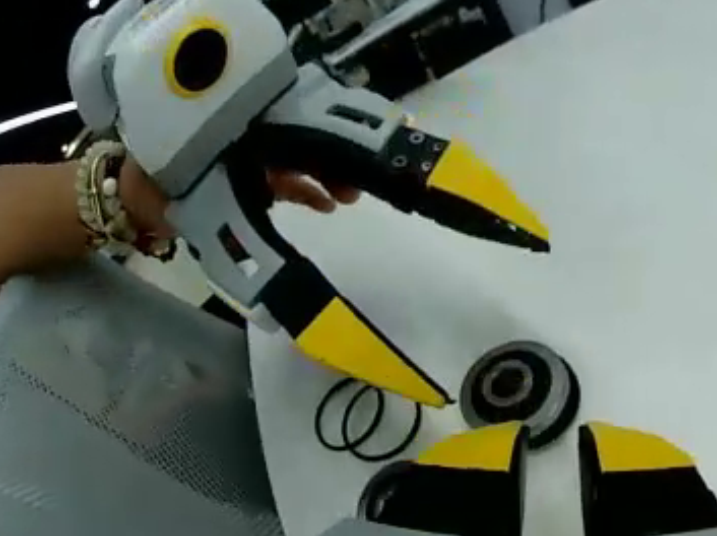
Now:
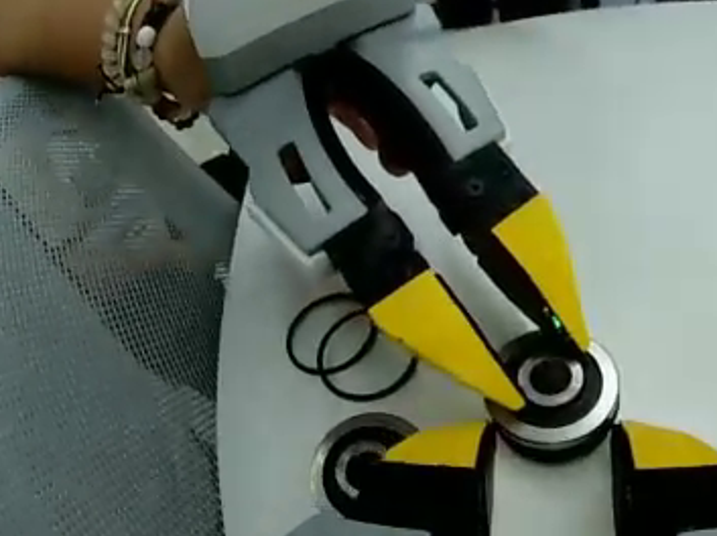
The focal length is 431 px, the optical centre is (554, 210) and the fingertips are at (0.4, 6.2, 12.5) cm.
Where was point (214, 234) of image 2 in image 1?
[232, 364]
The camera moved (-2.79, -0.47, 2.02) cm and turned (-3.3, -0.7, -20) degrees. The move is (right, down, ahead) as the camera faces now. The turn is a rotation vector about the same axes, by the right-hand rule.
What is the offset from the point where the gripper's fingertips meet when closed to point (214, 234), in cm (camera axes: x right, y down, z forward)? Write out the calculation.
Match in image 1: (232, 364)
Lens distortion: too large to triangulate
Depth ~ 21.5 cm
Right of the camera ~ -22.0 cm
Down from the camera ~ 1.5 cm
Offset = (right, down, depth) - fingertips = (-22.0, 1.5, 21.5) - (0.4, 6.2, 12.5) = (-22.4, -4.7, 9.0) cm
If I closed now, would that point be between the fingertips? no
